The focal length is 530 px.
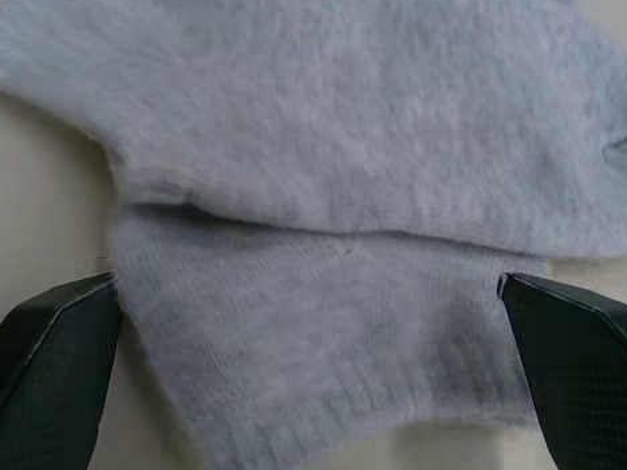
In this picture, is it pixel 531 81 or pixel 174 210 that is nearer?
pixel 174 210

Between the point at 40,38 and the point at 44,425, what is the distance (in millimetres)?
79

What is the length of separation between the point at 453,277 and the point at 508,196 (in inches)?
0.95

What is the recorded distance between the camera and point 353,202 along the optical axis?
0.102 meters

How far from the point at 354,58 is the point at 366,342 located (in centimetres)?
6.2

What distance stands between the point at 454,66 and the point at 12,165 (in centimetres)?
9.7

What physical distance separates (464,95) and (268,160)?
0.051m

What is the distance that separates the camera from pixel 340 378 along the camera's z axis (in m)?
0.090

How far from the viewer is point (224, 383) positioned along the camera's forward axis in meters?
0.080

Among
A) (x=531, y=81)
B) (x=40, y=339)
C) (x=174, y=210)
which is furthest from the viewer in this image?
(x=531, y=81)

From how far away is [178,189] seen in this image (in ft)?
0.289

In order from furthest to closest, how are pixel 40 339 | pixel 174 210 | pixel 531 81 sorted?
1. pixel 531 81
2. pixel 174 210
3. pixel 40 339

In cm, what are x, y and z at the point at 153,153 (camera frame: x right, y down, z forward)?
(-2.7, -1.4, 8.8)

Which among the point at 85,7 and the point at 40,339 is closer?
the point at 40,339

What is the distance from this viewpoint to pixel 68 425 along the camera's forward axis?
7.1 cm

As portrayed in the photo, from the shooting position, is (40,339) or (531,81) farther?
(531,81)

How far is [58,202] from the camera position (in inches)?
3.82

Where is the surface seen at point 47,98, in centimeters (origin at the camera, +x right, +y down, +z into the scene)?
(-5.2, -2.7, 9.9)

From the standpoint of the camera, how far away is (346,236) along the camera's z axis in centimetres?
10.3

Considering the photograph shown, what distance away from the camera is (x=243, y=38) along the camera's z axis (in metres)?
0.116

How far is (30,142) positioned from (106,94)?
0.060 feet

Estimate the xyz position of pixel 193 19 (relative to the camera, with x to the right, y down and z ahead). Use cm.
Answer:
(-2.7, -4.8, 11.5)

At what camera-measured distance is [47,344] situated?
2.62 inches
